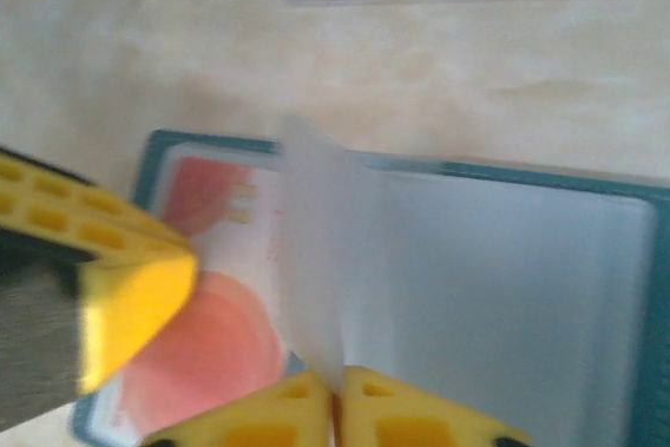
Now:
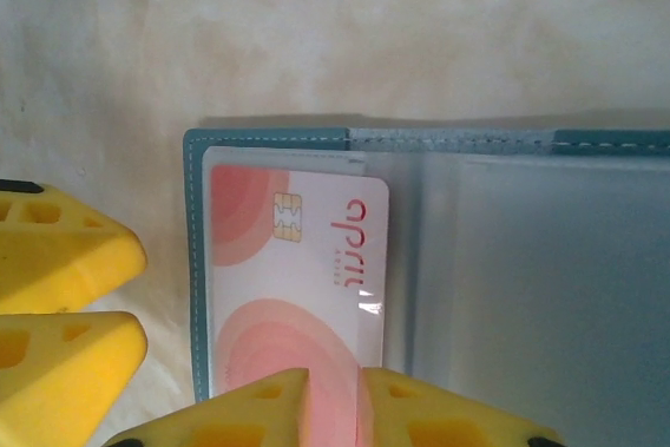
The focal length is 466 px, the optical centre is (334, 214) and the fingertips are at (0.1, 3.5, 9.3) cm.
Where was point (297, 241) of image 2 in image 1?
[244, 223]
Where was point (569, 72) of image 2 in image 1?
[464, 131]
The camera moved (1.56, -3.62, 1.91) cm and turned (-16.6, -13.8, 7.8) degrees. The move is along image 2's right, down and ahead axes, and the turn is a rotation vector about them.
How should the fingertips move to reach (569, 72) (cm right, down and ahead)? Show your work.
Match in image 1: (464, 131)
Lens distortion: small
With the camera's turn undone = (464, 131) rotated by (16.6, 13.8, -7.8) degrees = (594, -70)
Parallax in y = -70 - 72 = -142 px
Pixels from centre = -70 - 214 = -284 px
Depth = (focal length · move down - pixels from centre · move ahead) / parallax = (466 · (-3.62) - (-284) · 1.91) / (-142) = (-1686.92 - (-542.44)) / (-142) = -1144.48 / (-142) = 8.1 cm
Right of the camera = (x - centre x) · depth / focal length = (569 - 334) · 8.1 / 466 = 4.1 cm
Down from the camera = (y - centre y) · depth / focal length = (72 - 214) · 8.1 / 466 = -2.5 cm
Offset = (right, down, depth) - fingertips = (4.1, -2.5, 8.1) - (0.1, 3.5, 9.3) = (4.0, -6.0, -1.2) cm
Between the fingers? no
